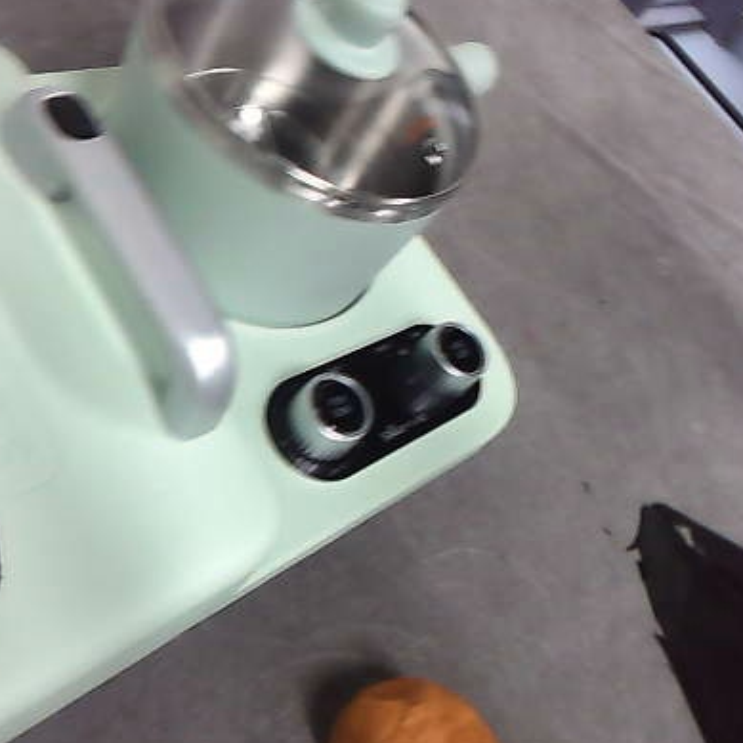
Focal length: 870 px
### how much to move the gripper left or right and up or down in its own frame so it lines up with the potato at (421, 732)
right: 4 centimetres / down: 20 centimetres

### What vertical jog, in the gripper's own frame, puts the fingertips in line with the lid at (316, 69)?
up: 5 centimetres

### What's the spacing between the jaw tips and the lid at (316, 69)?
28 centimetres

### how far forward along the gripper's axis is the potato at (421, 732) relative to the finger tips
17 centimetres

